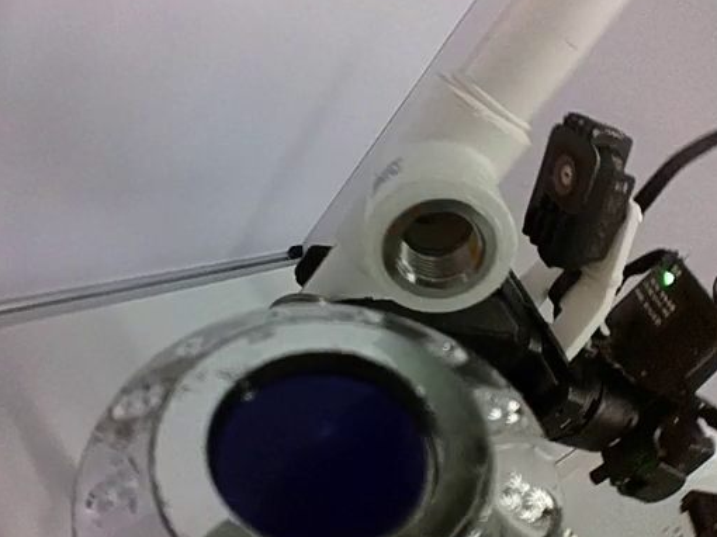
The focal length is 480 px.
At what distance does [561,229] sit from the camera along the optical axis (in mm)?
189

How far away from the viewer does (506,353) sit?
7.45 inches

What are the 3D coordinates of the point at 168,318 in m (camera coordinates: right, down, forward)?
(-0.261, 0.070, 0.621)

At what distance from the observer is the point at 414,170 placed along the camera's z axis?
0.126 meters

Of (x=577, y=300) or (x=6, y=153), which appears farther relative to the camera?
(x=6, y=153)

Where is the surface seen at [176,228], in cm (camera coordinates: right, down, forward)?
(-25.5, -5.5, 63.7)

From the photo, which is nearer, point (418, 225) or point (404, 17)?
point (418, 225)

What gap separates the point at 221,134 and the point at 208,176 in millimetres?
67

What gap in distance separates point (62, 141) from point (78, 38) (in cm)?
11.2

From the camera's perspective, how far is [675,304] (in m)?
0.212

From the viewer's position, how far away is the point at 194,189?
60.6cm

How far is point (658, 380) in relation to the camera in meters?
0.217

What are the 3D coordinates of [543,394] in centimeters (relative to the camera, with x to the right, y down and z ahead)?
(8.2, 5.5, 19.6)

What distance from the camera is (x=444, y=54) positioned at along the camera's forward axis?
0.738 meters

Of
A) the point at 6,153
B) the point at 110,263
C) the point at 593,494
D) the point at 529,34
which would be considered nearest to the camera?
the point at 529,34

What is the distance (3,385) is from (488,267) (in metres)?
0.511

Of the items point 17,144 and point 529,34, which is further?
point 17,144

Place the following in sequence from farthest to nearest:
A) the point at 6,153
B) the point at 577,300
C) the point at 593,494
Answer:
the point at 593,494 → the point at 6,153 → the point at 577,300

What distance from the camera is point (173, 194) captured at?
583mm

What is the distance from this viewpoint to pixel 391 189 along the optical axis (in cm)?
12.6

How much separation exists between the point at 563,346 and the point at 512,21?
140 mm

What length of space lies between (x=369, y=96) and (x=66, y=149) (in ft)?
1.502

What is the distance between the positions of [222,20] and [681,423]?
0.517 meters
